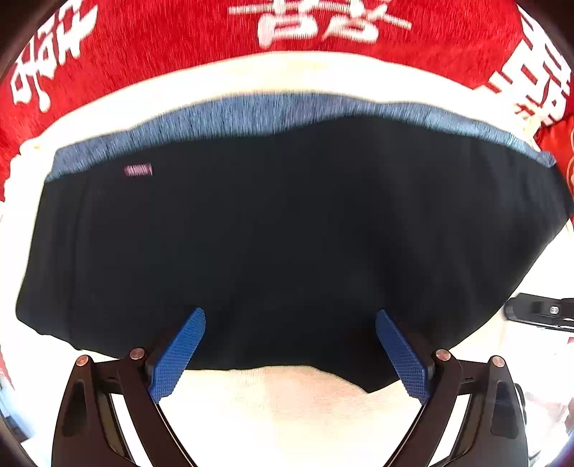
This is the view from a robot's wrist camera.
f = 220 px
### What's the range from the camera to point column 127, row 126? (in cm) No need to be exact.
14 centimeters.

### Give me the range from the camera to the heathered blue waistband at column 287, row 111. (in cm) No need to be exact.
13 centimeters.

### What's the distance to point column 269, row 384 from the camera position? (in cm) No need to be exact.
11 centimeters.

